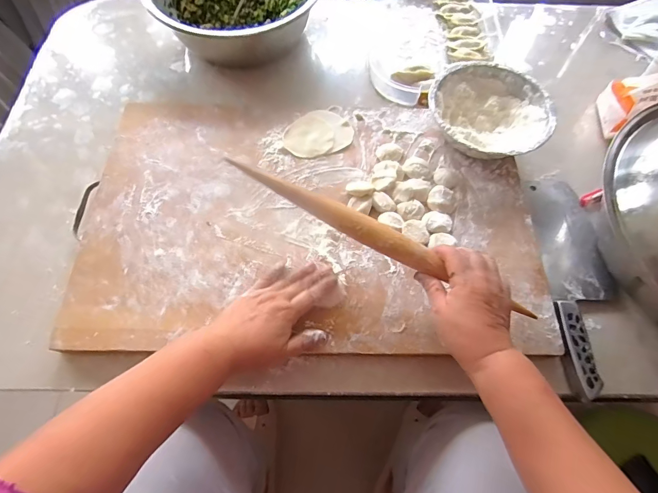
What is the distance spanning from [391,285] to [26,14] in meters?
1.299

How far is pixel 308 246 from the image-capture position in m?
0.457

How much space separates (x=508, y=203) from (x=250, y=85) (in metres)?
0.427

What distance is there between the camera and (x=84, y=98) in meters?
0.580

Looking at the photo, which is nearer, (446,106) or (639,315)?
(639,315)

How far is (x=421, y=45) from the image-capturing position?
631 mm

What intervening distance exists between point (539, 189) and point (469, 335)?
291 millimetres

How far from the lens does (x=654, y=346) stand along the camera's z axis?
0.429 m

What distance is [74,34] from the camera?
626 mm

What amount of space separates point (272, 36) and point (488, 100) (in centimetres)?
34.4

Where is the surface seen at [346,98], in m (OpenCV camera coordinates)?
(0.028, -0.238, 0.592)

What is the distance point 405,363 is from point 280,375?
0.141 metres

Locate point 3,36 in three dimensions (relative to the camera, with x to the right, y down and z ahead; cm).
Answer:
(-82.7, -53.4, 94.2)

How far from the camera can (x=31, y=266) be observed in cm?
45.8

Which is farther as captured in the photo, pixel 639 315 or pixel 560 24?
pixel 560 24

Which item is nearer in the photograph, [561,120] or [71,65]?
[71,65]

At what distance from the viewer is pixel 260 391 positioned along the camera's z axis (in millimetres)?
409

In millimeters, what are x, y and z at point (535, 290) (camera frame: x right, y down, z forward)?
(243, 52, 434)

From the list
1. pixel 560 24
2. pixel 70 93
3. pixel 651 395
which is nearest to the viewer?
pixel 651 395

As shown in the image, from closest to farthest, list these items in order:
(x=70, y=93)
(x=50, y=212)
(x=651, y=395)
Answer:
(x=651, y=395) → (x=50, y=212) → (x=70, y=93)

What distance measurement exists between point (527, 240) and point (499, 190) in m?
0.075

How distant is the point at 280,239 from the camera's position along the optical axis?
1.511 feet

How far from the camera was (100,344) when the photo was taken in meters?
0.401
